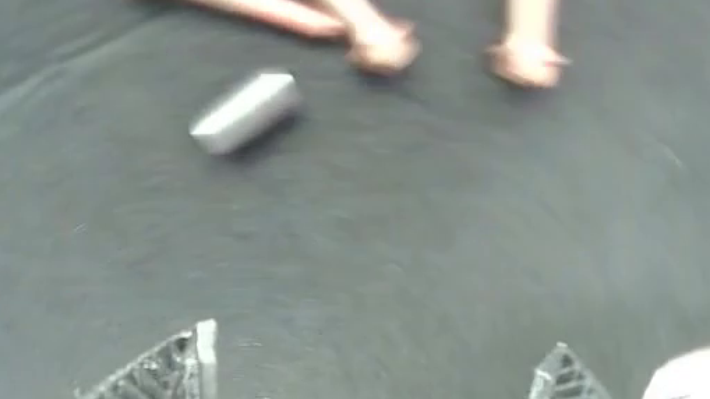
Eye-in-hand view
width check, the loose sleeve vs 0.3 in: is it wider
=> yes
